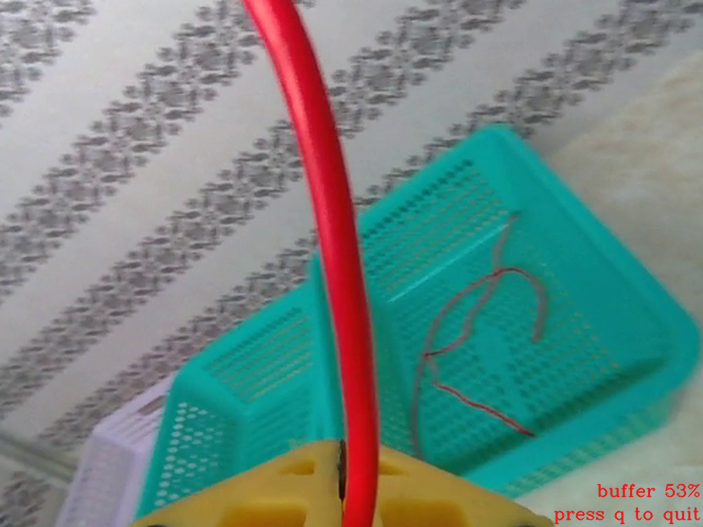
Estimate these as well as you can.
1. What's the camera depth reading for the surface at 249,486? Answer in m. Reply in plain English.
Depth: 0.073 meters.
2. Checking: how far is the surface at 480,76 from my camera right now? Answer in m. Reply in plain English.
Depth: 0.572 meters.
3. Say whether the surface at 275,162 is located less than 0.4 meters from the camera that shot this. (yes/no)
No
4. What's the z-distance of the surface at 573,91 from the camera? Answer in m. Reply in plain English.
The depth is 0.586 meters.
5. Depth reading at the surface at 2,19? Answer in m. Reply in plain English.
Depth: 0.510 meters.
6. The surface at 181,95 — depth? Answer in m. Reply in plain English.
It's roughly 0.568 meters from the lens.
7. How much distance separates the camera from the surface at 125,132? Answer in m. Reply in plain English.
Maybe 0.589 meters.
